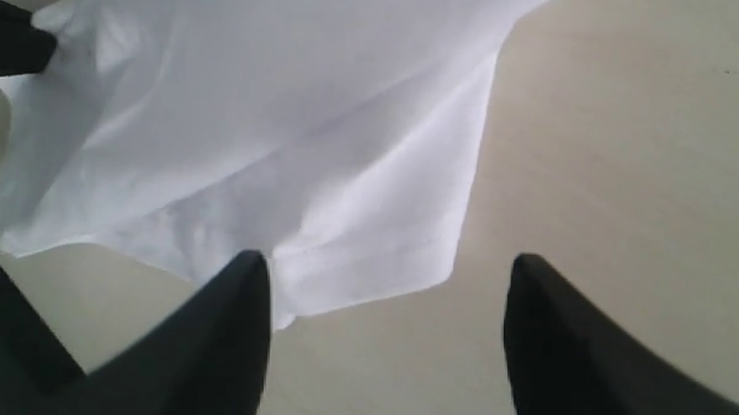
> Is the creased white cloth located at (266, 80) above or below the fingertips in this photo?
above
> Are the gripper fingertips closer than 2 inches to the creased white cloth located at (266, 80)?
no
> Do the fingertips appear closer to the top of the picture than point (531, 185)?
no
